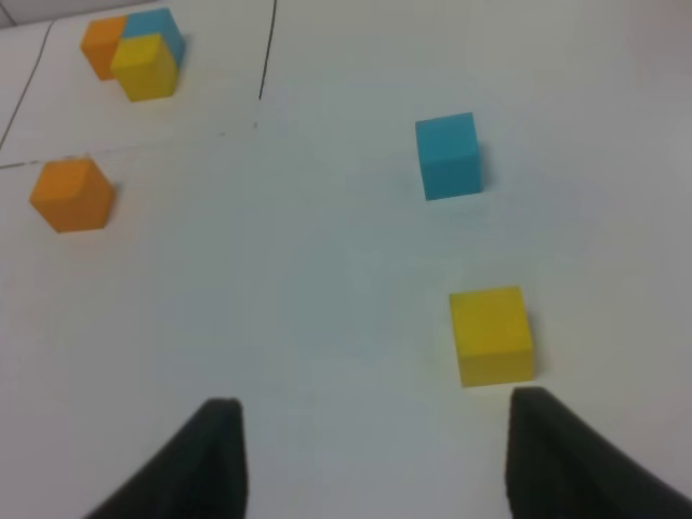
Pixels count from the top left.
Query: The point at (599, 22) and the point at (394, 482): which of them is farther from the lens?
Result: the point at (599, 22)
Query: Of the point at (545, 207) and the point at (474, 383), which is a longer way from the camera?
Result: Looks like the point at (545, 207).
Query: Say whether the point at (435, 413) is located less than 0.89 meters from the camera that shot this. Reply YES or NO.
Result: YES
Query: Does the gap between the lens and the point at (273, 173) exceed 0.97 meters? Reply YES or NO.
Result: NO
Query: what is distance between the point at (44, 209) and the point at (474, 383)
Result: About 0.335 meters, straight-line.
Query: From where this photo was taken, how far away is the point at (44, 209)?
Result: The point at (44, 209) sits about 0.486 meters away.
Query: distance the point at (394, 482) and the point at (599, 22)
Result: About 0.408 meters.
